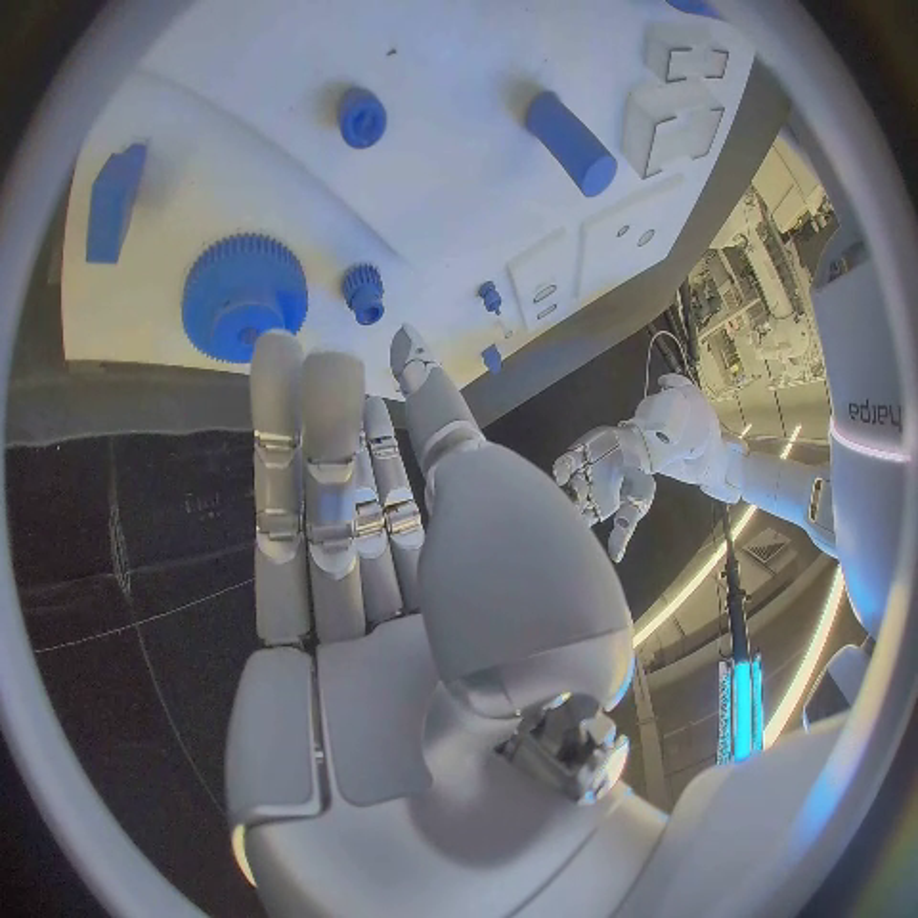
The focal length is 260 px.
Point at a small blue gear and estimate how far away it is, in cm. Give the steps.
Pixel: (362, 287)
Edge pixels: (362, 264), (362, 324)
Size in pixels = 324 − 264 = 60 px
True size ≈ 2.6 cm
Depth = focal length × true size / size in pixels = 260 × 2.6 / 60 = 11.3 cm
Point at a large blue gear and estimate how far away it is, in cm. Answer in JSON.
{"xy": [245, 291], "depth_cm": 7.5}
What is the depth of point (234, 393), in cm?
14.7
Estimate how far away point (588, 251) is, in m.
0.176
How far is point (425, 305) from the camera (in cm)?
17.4
